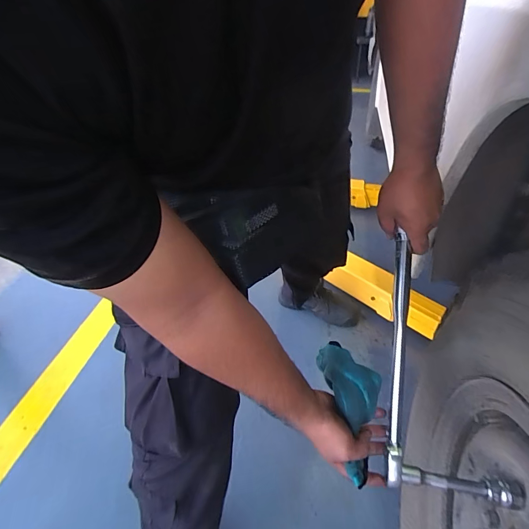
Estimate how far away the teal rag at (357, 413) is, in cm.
50.0
